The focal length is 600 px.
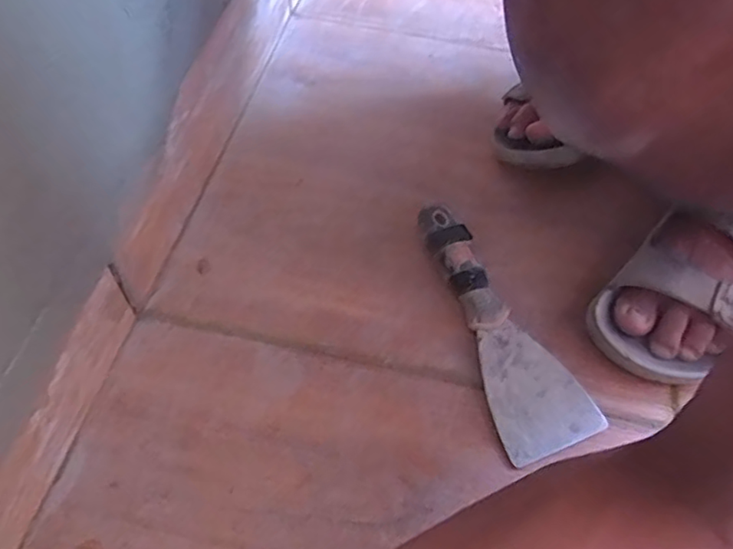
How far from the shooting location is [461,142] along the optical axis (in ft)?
1.822

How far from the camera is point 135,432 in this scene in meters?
0.383

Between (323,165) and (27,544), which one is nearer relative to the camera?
(27,544)

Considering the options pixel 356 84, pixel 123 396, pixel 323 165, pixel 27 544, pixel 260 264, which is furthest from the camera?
pixel 356 84

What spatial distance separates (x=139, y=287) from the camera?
1.410ft

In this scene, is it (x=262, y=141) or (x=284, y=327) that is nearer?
(x=284, y=327)

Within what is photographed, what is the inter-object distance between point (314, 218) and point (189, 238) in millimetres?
101

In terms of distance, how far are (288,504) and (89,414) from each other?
0.143 meters

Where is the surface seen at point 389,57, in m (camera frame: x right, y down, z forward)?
(0.024, -0.227, 0.623)

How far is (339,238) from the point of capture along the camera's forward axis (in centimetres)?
48.1

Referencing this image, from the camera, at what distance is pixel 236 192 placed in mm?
501

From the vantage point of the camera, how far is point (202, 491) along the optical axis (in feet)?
1.196

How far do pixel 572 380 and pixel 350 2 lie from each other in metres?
0.484

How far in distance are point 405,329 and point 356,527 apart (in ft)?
0.461

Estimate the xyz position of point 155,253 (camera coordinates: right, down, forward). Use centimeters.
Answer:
(-15.6, -1.6, 44.1)

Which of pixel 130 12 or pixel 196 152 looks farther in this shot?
pixel 196 152

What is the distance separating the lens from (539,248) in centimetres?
48.7

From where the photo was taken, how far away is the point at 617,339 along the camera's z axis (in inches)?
16.81

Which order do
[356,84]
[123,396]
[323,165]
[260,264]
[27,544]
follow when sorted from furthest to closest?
[356,84], [323,165], [260,264], [123,396], [27,544]

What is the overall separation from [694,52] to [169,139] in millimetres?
350

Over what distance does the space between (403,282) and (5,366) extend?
0.875 feet

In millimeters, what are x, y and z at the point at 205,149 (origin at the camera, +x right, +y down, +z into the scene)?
(-134, -104, 494)

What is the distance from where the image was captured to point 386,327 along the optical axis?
0.436m
